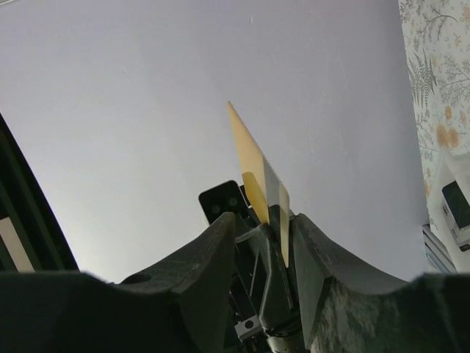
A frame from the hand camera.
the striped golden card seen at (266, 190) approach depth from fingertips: 0.010 m
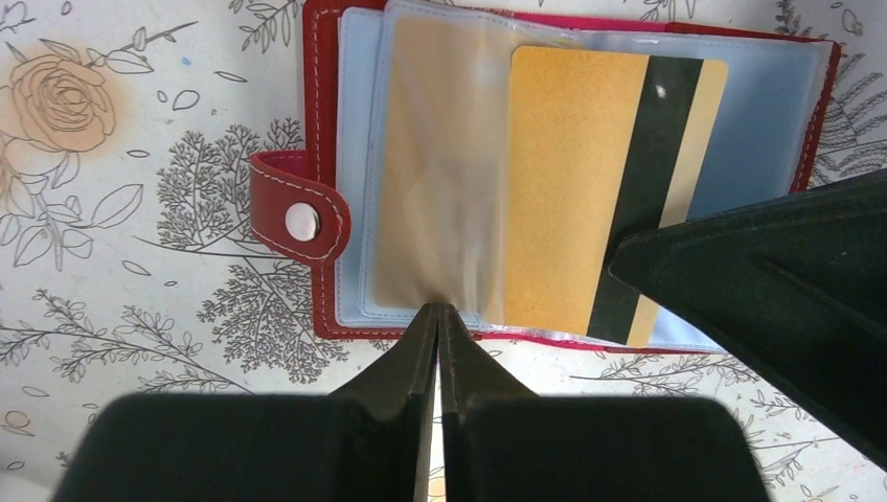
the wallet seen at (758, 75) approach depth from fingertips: 0.036 m
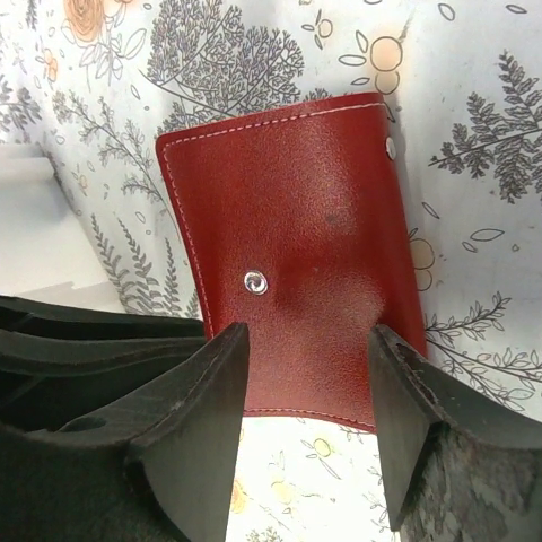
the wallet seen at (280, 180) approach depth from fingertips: 0.034 m
